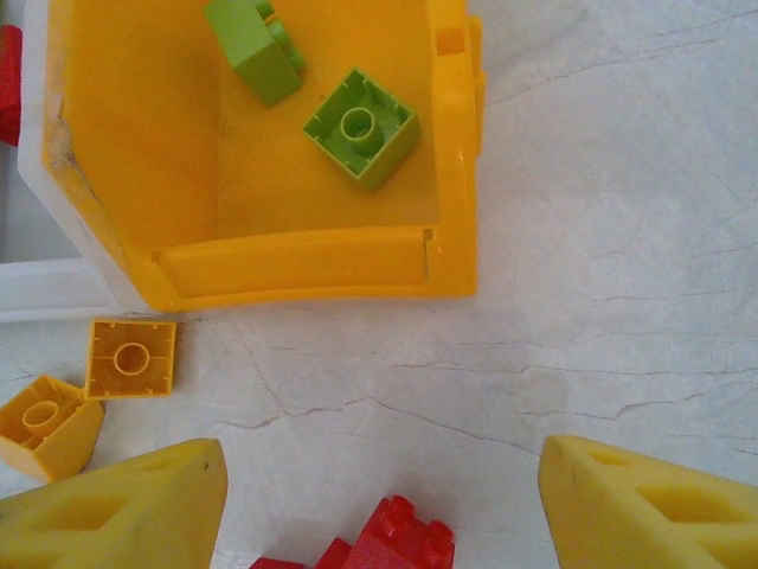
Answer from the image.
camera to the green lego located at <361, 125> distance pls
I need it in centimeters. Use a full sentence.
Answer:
From the viewpoint of this photo, the green lego located at <361, 125> is 17.6 centimeters away.
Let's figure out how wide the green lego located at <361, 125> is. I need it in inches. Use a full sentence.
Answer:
The breadth of the green lego located at <361, 125> is about 1.4 inches.
